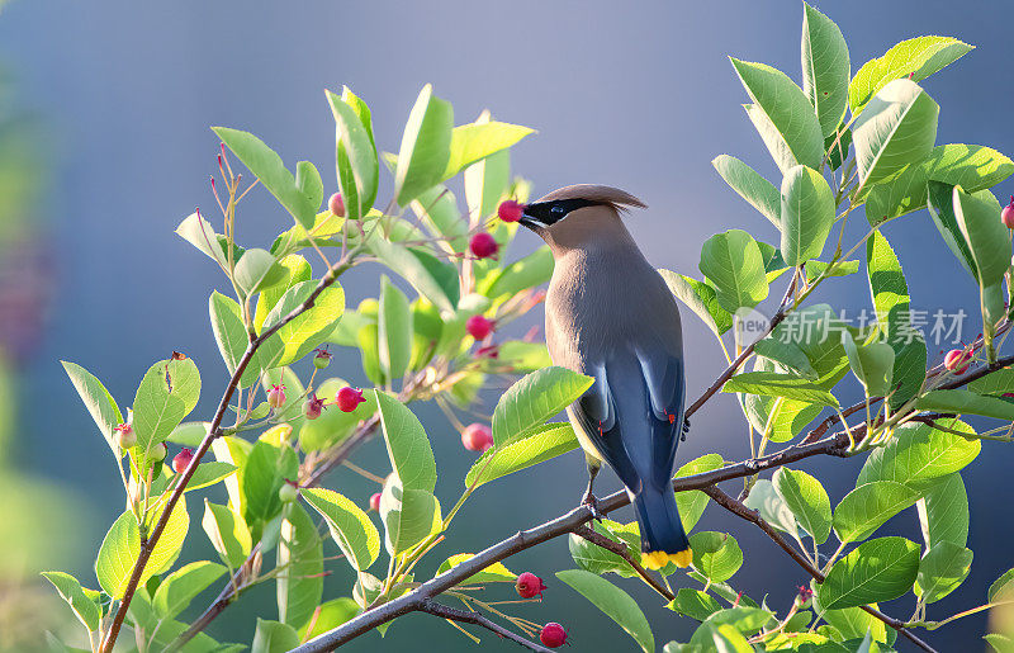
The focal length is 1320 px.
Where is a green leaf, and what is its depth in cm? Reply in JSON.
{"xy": [895, 318], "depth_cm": 48.7}
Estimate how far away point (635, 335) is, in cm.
56.0
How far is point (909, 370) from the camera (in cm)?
47.6
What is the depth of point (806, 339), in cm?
48.2
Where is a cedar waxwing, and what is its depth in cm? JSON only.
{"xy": [619, 355], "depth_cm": 55.9}
